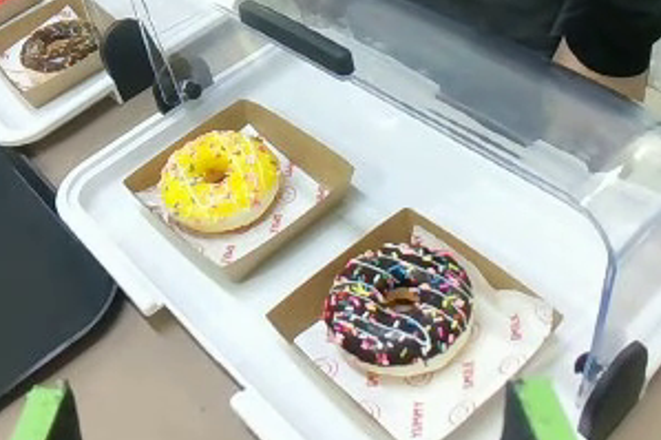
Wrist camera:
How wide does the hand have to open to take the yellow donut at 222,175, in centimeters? 9.4 centimeters
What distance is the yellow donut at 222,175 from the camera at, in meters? 0.624 meters
